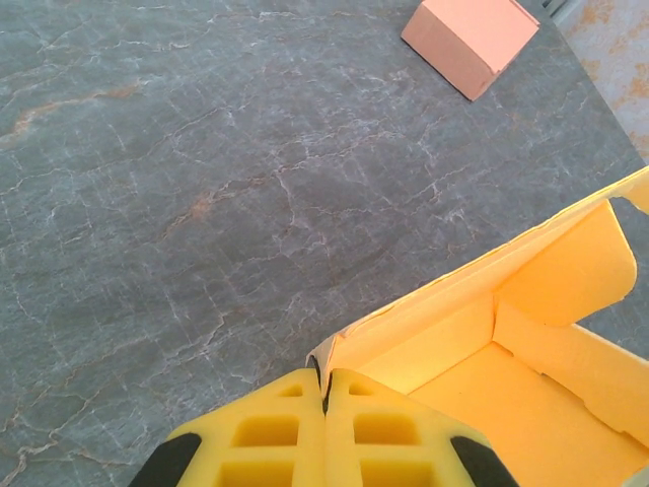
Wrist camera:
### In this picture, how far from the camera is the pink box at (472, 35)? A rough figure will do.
About 0.39 meters

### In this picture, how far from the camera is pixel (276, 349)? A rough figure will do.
About 0.24 meters

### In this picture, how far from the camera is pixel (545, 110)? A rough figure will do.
About 0.47 meters

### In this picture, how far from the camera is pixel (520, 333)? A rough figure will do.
About 0.23 meters

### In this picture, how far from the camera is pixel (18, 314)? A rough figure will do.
About 0.20 meters

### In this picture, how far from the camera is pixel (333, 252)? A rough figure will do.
About 0.28 meters

